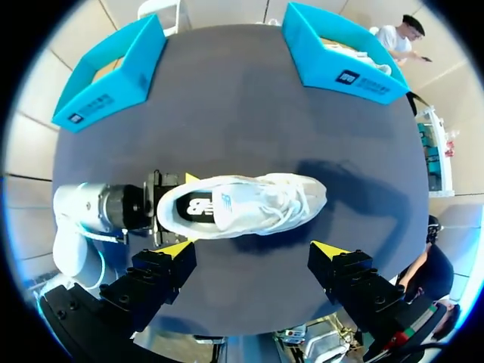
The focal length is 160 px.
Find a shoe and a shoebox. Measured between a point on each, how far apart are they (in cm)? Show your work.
Shoe: at (231, 206), depth ≈ 21.4 cm
Shoebox: at (323, 68), depth ≈ 26.2 cm
Difference in the image plane ≈ 35.0 cm
Depth difference = 26.2 - 21.4 = 4.8 cm
Total distance = √(difference in the image plane² + depth difference²) = √(35.0² + 4.8²) = 35.3 cm
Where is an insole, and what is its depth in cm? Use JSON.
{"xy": [193, 206], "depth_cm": 25.5}
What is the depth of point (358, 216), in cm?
33.4
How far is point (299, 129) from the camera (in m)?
0.330
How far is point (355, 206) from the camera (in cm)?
33.4
